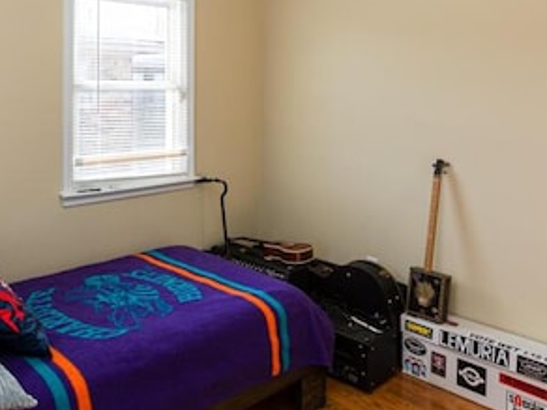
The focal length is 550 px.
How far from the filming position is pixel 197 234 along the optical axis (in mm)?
3751

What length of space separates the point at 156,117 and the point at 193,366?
1.71 m

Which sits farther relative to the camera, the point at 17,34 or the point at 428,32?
the point at 428,32

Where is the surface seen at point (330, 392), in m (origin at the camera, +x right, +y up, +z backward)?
(0.26, -0.97, -3.15)

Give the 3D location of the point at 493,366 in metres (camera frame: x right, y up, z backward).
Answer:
(1.02, -0.76, -3.06)

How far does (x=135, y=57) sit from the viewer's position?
3.18 metres

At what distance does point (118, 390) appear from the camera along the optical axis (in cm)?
196

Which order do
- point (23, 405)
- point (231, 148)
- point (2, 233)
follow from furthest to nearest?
point (231, 148) → point (2, 233) → point (23, 405)

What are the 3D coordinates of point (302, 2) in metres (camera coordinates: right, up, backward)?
(0.18, 1.39, -3.76)

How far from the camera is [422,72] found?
333 centimetres

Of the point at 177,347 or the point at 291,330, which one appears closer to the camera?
the point at 177,347

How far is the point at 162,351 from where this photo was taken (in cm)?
215

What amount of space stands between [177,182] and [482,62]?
6.08ft

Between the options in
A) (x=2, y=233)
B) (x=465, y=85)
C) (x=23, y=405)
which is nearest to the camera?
(x=23, y=405)

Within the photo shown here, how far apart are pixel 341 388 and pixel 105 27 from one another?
2.39 meters

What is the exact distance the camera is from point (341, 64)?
3.64 m

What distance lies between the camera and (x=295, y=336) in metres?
2.73

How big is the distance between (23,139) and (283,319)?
1593 mm

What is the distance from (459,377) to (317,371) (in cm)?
76

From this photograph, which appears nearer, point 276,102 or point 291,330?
point 291,330

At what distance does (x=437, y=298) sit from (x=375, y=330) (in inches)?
14.8

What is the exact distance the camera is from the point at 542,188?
3052mm

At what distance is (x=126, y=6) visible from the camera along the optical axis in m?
3.09
